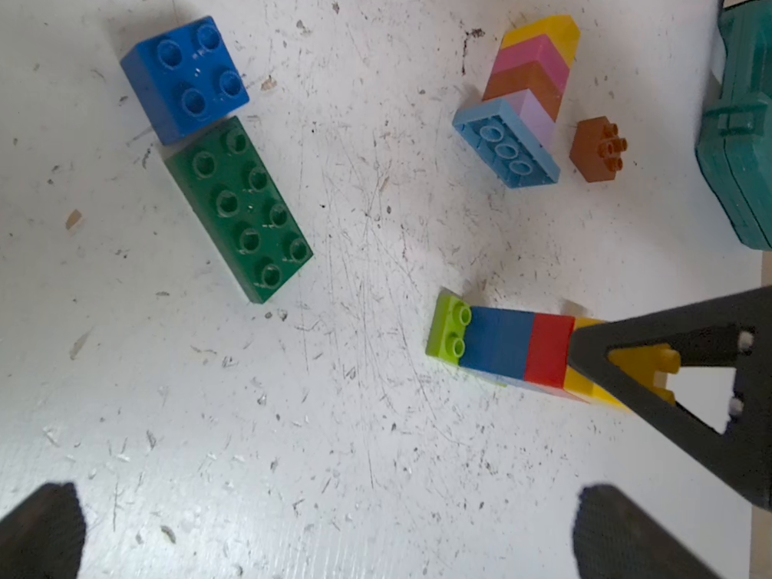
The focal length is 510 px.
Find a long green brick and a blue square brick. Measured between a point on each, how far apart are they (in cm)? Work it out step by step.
Long green brick: pixel (221, 175), depth ≈ 19.3 cm
Blue square brick: pixel (180, 70), depth ≈ 17.6 cm
Offset across the image ≈ 3.4 cm
Depth offset = 19.3 - 17.6 = 1.7 cm
Distance = √(offset across the image² + depth offset²) = √(3.4² + 1.7²) = 3.8 cm
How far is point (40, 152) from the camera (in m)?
0.166
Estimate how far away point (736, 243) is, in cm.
57.7
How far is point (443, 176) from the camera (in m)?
0.284
